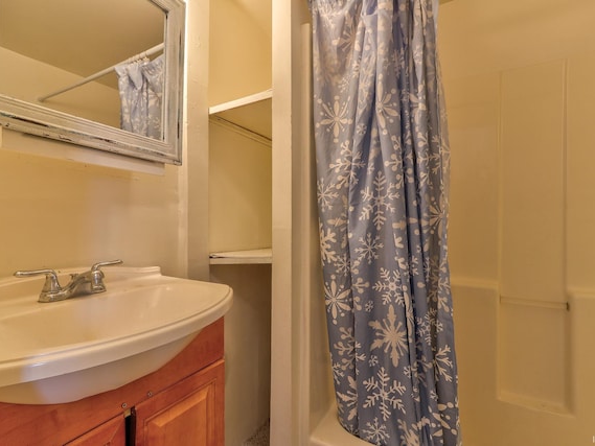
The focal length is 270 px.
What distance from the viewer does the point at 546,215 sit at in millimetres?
1112

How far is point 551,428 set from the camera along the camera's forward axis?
3.52ft

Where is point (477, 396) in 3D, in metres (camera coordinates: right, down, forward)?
(0.76, 0.74, 1.17)

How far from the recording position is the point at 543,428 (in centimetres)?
108

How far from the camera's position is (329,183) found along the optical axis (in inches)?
35.9

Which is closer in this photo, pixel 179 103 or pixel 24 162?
pixel 24 162

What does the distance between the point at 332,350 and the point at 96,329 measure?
2.28 ft

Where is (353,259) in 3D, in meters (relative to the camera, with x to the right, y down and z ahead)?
(0.18, 0.12, 0.87)

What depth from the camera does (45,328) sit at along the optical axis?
0.52m

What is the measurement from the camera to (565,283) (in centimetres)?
108

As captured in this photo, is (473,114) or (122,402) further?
(473,114)

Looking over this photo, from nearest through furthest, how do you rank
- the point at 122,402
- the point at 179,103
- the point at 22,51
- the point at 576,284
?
the point at 122,402 < the point at 22,51 < the point at 179,103 < the point at 576,284

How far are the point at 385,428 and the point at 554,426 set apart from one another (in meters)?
0.75

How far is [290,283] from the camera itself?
0.88 metres

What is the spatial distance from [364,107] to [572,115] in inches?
34.4

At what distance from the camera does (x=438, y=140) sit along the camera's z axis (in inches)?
33.3

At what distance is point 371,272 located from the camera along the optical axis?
88 centimetres

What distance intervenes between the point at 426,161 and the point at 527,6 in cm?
95

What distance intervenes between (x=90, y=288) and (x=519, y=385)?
1.58m

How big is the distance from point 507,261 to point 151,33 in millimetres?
1562

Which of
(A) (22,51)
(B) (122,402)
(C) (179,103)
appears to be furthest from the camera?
(C) (179,103)

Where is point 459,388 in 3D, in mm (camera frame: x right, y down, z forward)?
(705, 724, 1209)

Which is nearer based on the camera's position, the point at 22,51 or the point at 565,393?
the point at 22,51
